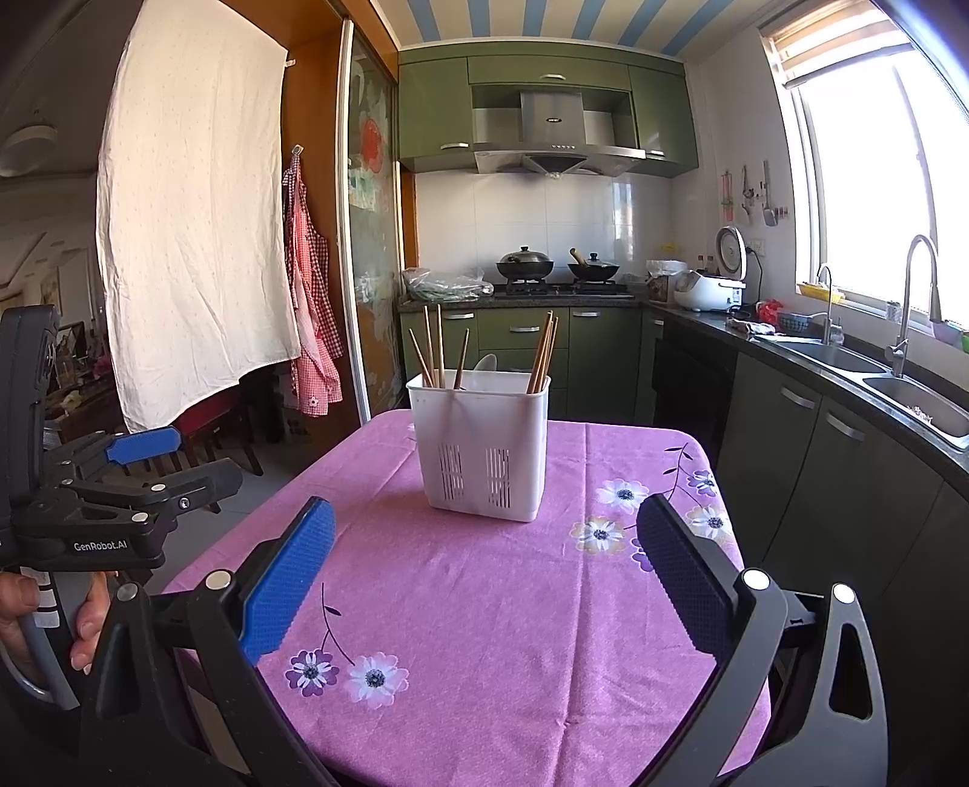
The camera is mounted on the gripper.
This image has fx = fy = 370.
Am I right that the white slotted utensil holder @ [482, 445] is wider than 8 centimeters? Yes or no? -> Yes.
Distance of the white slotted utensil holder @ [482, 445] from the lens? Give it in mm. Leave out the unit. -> 380
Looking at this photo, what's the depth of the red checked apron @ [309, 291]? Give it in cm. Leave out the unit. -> 121.7
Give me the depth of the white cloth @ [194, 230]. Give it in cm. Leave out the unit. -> 77.2
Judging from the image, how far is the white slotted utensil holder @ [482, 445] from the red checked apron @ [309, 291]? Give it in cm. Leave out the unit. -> 113.3
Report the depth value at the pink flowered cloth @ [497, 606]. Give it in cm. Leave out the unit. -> 29.7
